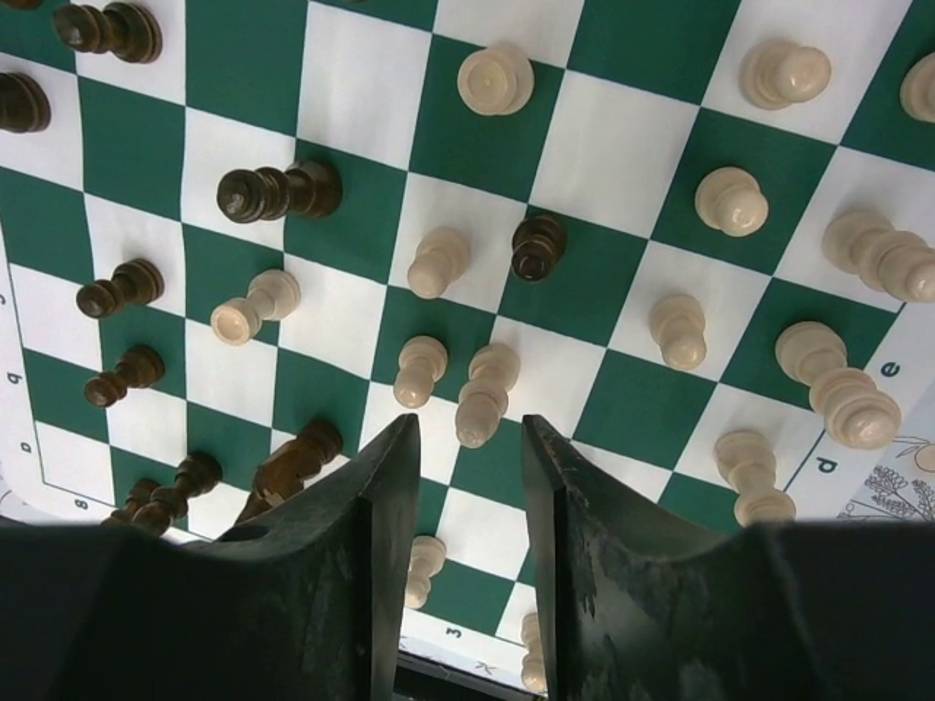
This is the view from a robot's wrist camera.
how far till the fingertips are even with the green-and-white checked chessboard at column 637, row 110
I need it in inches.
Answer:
Roughly 2.7 in.
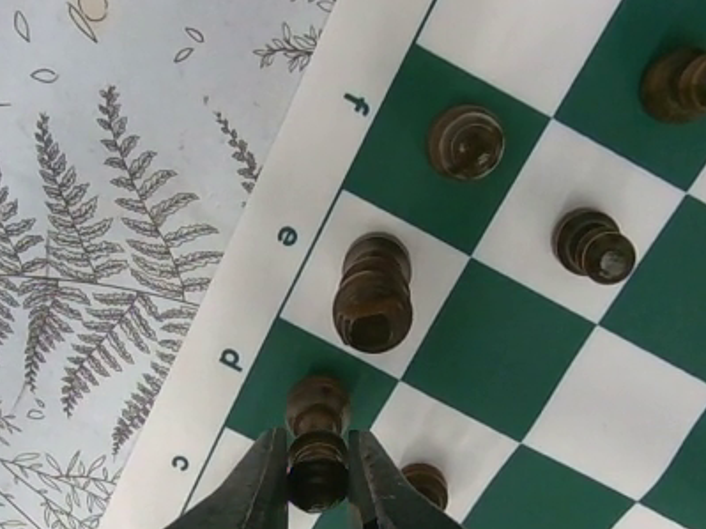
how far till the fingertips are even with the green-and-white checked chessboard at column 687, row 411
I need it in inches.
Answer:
Roughly 1.0 in.
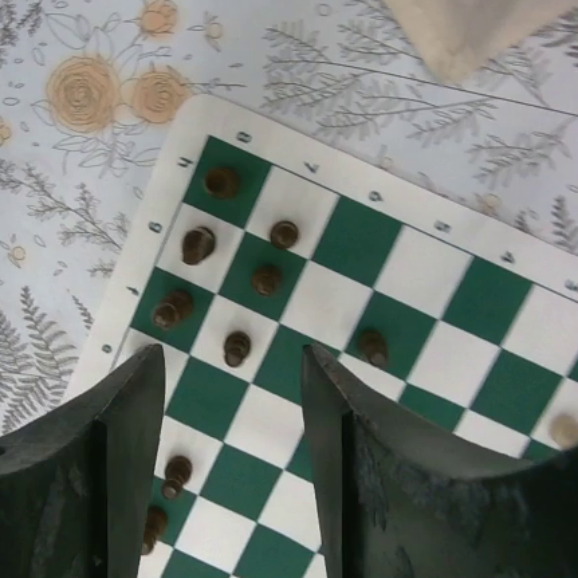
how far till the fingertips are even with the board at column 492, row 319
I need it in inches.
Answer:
Roughly 3.3 in.
